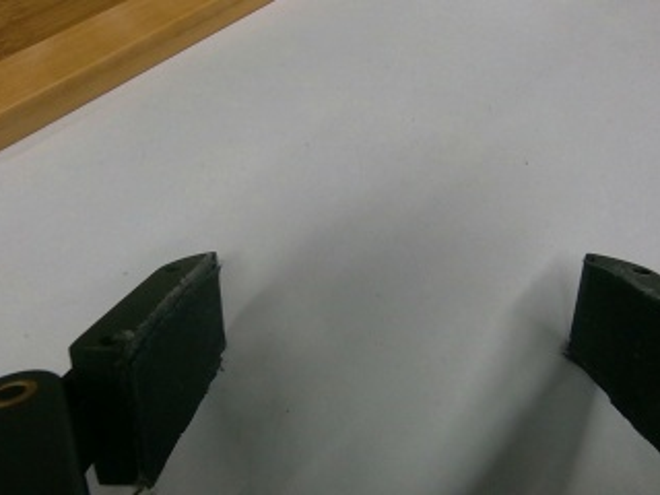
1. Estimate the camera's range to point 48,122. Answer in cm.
13.9 centimetres
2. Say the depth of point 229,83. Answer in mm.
146 millimetres
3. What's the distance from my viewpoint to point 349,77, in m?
0.145 metres
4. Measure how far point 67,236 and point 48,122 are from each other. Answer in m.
0.041 metres
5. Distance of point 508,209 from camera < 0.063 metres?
No
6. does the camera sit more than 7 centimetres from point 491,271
Yes
